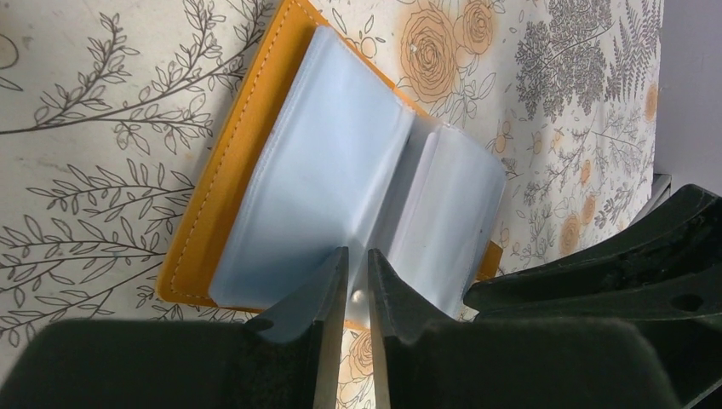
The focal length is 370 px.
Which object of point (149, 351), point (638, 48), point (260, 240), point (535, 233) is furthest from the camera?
point (638, 48)

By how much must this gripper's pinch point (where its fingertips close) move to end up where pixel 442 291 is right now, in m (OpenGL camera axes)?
(0.041, -0.022, -0.030)

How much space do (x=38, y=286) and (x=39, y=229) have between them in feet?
0.05

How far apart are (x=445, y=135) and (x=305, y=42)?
0.234 ft

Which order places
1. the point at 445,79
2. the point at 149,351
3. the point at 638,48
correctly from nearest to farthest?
the point at 149,351, the point at 445,79, the point at 638,48

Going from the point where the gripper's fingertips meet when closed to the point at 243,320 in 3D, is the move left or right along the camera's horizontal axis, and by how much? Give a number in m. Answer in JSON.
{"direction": "left", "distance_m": 0.041}

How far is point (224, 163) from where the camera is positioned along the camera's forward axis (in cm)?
11.1

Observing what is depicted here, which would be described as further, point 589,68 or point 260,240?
point 589,68

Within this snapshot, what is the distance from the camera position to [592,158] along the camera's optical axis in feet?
1.03

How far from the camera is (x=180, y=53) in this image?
0.347ft

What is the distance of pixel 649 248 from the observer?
167 mm

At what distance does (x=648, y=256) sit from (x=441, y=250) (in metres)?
0.10

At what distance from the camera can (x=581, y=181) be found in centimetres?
30.6

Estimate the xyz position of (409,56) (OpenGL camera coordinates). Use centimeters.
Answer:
(2.1, 6.7, -16.2)

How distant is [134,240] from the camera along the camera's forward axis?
10.5 cm

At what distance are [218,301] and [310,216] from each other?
1.62 inches

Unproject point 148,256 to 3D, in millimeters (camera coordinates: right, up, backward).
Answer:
(-64, -14, -108)

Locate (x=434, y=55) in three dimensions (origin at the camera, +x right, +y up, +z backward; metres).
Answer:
(0.034, 0.072, -0.173)

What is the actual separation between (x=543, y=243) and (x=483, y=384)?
27.8 centimetres

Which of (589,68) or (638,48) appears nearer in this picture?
(589,68)

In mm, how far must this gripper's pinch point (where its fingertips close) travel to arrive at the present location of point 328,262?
28

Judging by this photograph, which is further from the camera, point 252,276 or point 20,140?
point 252,276

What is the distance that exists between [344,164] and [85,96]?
8.0 cm

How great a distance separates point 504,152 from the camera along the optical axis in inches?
8.80

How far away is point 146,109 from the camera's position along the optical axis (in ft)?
0.34

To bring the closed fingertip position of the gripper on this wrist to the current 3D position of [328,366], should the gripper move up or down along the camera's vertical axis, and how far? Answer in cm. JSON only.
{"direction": "down", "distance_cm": 1.7}

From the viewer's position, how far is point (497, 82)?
0.21m
